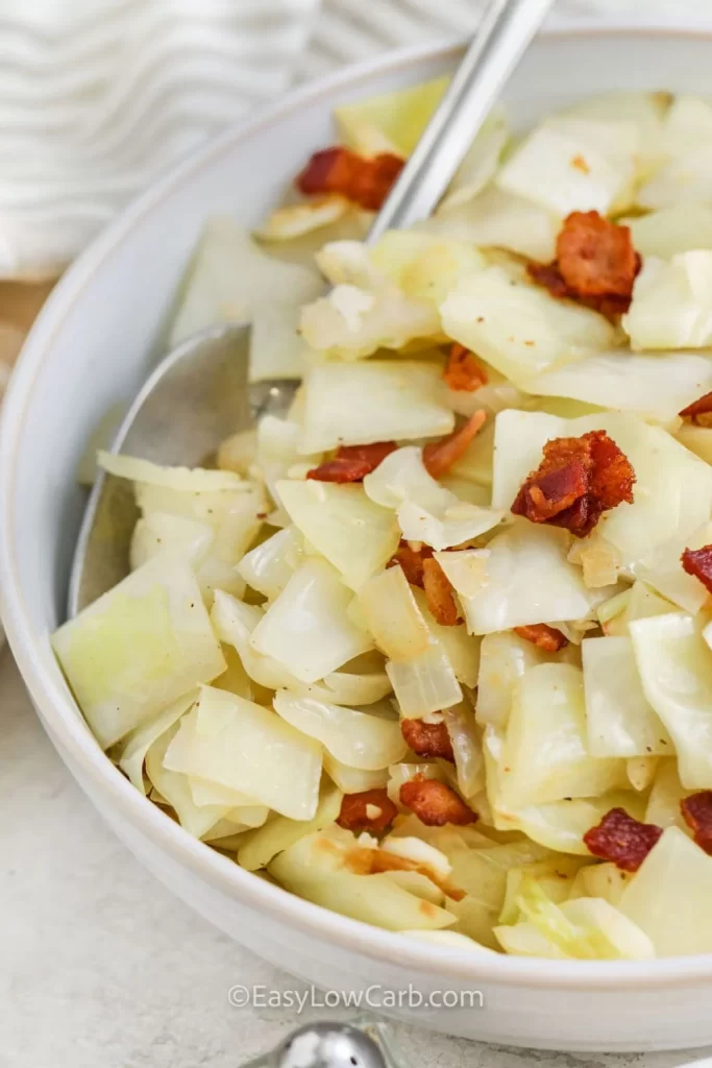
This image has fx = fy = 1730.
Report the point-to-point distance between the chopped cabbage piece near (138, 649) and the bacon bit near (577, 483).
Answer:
approx. 3.8 in
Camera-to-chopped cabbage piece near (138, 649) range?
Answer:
approx. 14.0 in
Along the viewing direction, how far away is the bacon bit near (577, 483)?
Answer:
approx. 13.3 in
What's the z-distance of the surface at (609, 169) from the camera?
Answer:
approx. 16.6 in
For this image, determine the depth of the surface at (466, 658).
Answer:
approx. 13.6 in
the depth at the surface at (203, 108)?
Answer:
approx. 18.3 in
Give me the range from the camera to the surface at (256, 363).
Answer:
approx. 16.2 in
